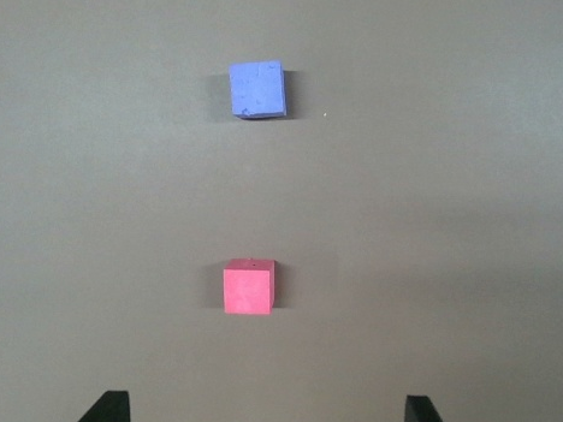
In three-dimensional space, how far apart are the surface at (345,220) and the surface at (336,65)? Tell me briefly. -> Around 20.1 cm, point to point.
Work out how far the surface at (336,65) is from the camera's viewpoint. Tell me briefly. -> I'd estimate 60.8 cm.
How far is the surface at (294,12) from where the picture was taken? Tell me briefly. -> 60.5 cm.
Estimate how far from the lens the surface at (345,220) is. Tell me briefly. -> The surface at (345,220) sits about 63.1 cm away.
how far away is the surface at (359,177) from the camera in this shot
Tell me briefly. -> 62.3 cm.
